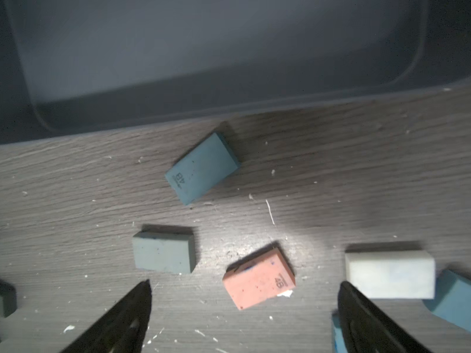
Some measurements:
Where is the white eraser at <388, 275> left-right relative to the gripper fingers, and how far? Use cm. Just the number. Positive means right.

+8.2

Quick one: fingertip distance to the grey eraser at <164, 253>? Use cm. Just the number.

7.8

find the forward offset of the white eraser at <388, 275> from the fingertips along the gripper's axis
Use cm. Just the number.

1.9

